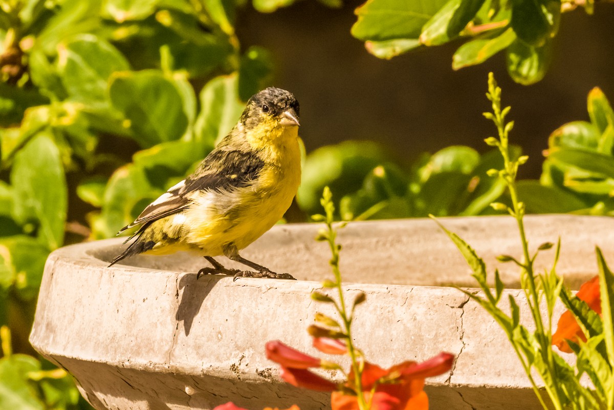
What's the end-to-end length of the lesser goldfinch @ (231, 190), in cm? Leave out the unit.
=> 9.7
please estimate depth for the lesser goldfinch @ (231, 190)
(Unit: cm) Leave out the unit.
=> 41.7
